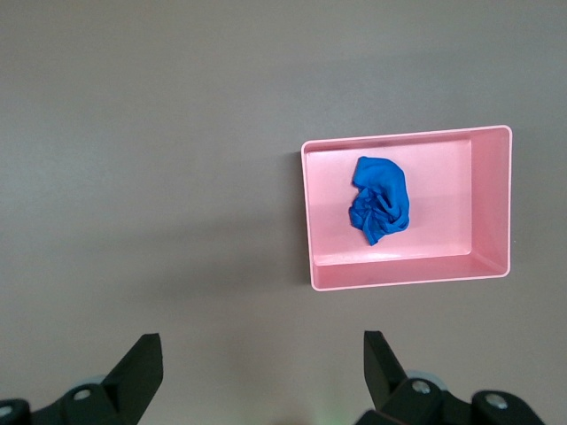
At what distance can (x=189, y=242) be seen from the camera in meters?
0.647

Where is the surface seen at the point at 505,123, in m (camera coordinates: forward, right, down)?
(0.598, 0.387, -0.159)

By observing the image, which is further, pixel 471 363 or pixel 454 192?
pixel 471 363

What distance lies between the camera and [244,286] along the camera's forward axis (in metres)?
0.659

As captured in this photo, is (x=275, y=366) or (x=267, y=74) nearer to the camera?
(x=267, y=74)

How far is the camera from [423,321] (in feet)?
2.175

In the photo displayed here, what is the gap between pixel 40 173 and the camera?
2.072ft

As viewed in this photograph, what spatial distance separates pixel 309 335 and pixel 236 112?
0.444 meters

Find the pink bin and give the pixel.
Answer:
(495, 204)

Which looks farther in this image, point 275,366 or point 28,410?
point 275,366

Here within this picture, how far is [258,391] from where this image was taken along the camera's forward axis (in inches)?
27.41

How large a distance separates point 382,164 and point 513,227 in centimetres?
27.7

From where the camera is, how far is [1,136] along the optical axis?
622 millimetres

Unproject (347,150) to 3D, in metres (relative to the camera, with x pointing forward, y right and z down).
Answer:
(0.614, 0.111, -0.113)

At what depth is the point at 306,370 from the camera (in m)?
0.686

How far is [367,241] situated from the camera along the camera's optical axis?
640 mm

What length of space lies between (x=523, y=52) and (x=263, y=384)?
2.545 ft

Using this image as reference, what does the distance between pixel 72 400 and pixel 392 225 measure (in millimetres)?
547
